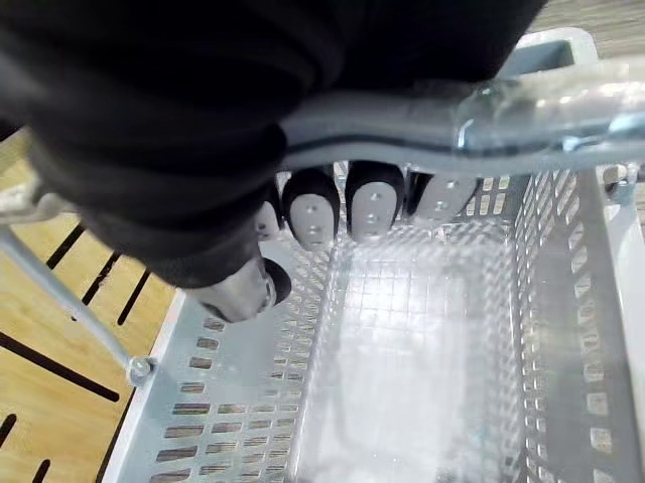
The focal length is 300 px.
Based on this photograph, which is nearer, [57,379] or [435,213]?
[435,213]

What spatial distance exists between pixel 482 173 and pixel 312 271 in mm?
279

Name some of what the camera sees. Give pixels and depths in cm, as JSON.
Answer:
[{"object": "basket handle", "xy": [524, 120], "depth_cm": 5.8}]

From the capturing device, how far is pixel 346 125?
0.07 meters

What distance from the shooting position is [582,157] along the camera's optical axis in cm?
6.0

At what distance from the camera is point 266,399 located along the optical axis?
276mm

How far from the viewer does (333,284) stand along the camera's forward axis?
1.226 ft

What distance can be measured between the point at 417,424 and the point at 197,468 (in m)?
0.20

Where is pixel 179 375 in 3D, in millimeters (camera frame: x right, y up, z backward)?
(-90, -82, -203)

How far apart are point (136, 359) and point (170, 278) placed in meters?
0.15

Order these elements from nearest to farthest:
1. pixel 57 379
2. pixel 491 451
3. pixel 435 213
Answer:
pixel 435 213
pixel 491 451
pixel 57 379

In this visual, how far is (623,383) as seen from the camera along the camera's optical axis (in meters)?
0.11

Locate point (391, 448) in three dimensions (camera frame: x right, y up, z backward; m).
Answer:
(0.073, -0.186, -0.290)

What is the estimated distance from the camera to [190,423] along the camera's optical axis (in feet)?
0.69

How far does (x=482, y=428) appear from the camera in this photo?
10.71 inches

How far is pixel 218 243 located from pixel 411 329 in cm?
30.3

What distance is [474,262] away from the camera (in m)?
0.33

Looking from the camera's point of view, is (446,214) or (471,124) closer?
(471,124)
